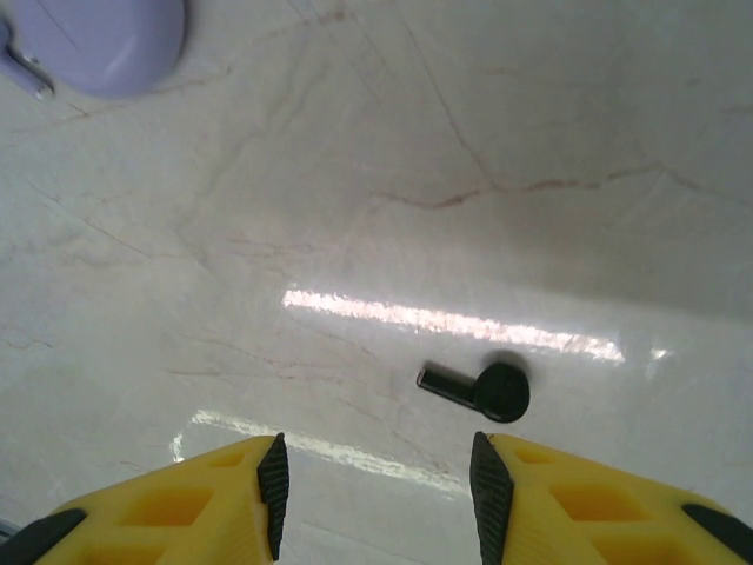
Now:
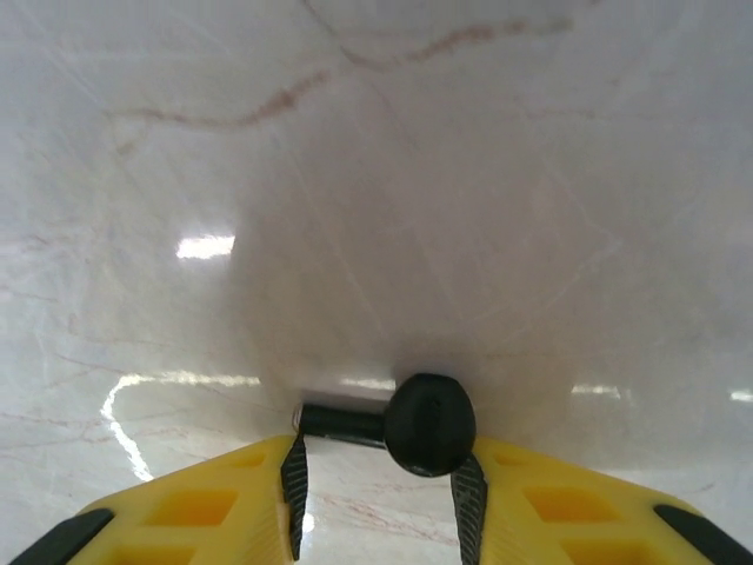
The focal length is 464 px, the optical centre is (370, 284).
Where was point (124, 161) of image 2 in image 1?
[370, 216]
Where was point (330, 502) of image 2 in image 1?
[421, 454]
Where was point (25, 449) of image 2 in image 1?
[240, 376]
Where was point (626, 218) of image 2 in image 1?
[628, 283]
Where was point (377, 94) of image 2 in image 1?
[503, 203]
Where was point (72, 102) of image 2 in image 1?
[356, 186]
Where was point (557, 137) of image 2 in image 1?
[591, 235]
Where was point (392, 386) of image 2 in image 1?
[481, 368]
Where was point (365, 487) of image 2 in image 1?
[448, 445]
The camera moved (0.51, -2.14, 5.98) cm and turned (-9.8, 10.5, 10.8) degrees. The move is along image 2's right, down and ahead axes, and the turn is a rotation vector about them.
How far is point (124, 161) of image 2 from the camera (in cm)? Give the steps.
In image 1: (370, 216)
Lens distortion: small
Corrected for the turn = (370, 216) rotated by (9.8, -10.5, -10.8) degrees = (261, 140)
Disparity in x = 261 - 124 = 137 px
Pixels from centre = 261 - 370 = -109 px
Depth = (focal length * move right - pixels from centre * move ahead) / disparity = (464 * 0.51 - (-109) * 5.98) / 137 = (236.64 - (-651.82)) / 137 = 888.46 / 137 = 6.5 cm
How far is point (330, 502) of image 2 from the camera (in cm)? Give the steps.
In image 1: (421, 454)
Lens distortion: small
Corrected for the turn = (421, 454) rotated by (9.8, -10.5, -10.8) degrees = (358, 364)
Disparity in y = 364 - 502 = -138 px
Pixels from centre = 364 - 284 = 80 px
Depth = (focal length * move down - pixels from centre * move ahead) / disparity = (464 * (-2.14) - 80 * 5.98) / (-138) = (-992.96 - 478.4) / (-138) = -1471.36 / (-138) = 10.7 cm
